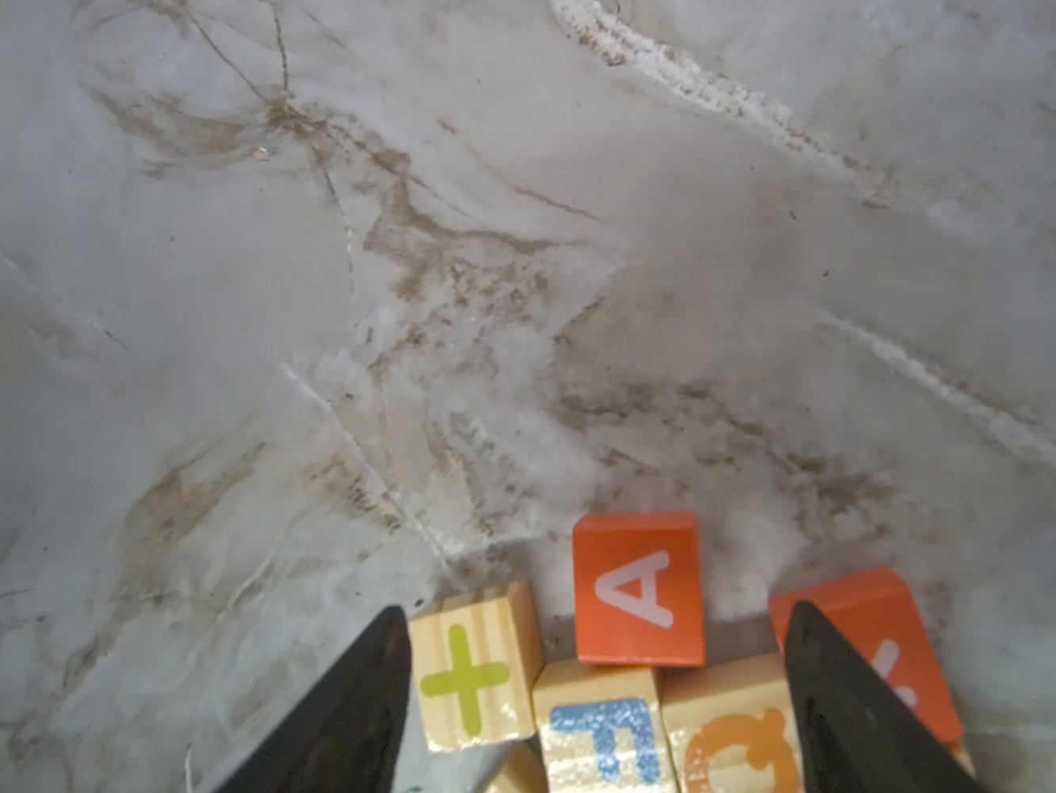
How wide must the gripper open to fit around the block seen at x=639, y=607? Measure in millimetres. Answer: It measures about 29 mm.
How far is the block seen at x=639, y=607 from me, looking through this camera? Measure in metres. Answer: I'd estimate 0.123 m.
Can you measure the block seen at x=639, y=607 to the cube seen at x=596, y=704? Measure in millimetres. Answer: That's roughly 23 mm.
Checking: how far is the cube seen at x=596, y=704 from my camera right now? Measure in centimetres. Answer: 12.3 cm or so.
